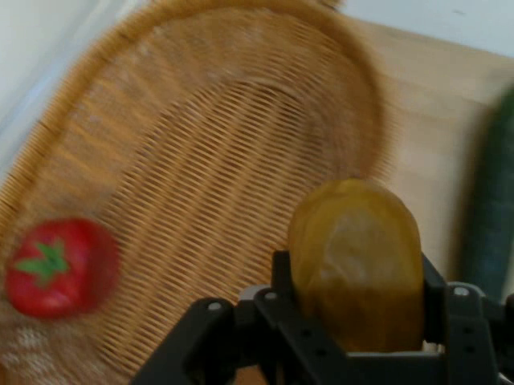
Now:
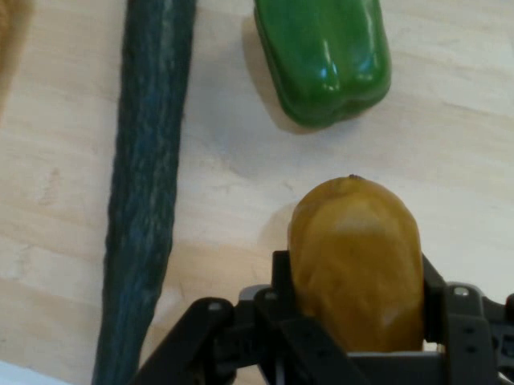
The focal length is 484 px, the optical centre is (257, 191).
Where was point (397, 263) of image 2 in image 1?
moved
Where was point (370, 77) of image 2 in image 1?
out of view
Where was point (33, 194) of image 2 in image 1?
hidden
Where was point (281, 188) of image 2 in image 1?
out of view
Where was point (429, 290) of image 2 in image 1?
on the gripper
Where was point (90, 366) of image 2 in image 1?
out of view
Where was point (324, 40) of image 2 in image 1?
out of view
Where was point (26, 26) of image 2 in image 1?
hidden
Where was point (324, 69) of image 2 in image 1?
out of view
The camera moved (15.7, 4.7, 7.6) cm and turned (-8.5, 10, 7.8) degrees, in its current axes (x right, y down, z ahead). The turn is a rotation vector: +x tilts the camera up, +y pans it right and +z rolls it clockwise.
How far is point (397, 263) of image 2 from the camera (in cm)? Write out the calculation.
Match in image 1: it moved, so can't triangulate
Depth by eye ≈ 14.3 cm
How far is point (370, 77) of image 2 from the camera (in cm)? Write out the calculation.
Match in image 1: out of view, so can't triangulate
Depth by eye ≈ 24.7 cm
